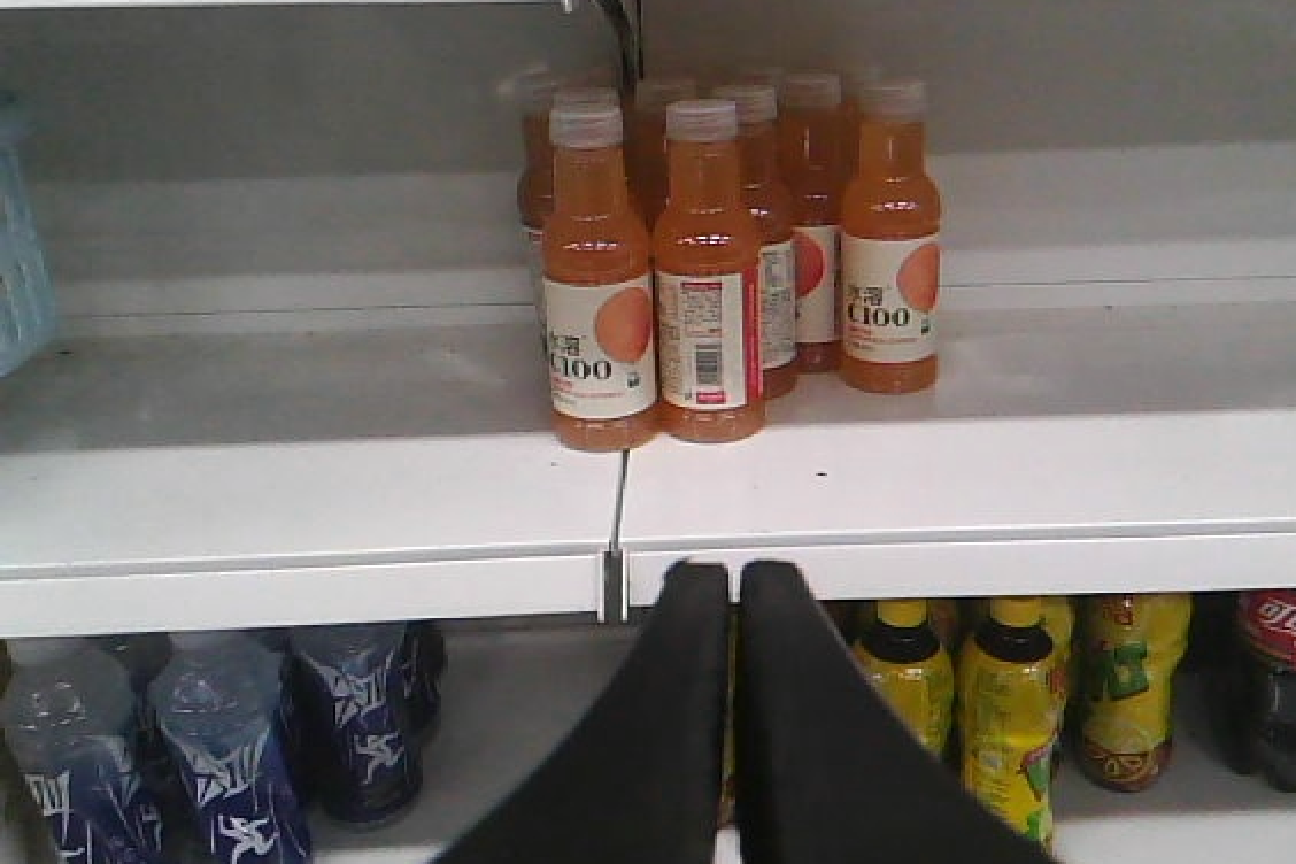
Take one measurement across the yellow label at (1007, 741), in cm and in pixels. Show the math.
Physical size ≈ 5.3 cm
Endpoints: (964, 738), (1053, 745)
Apparent size = √((1053 - 964)² + (745 - 738)²) = 89 px
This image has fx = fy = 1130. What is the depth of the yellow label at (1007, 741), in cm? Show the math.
Distance = focal length · physical size / apparent size = 1130 · 5.3 / 89 = 67.3 cm
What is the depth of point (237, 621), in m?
0.567
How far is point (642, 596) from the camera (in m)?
0.575
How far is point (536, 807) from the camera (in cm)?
7.3
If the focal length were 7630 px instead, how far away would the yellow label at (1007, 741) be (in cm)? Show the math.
Distance = focal length · physical size / apparent size = 7630 · 5.3 / 89 = 454.4 cm
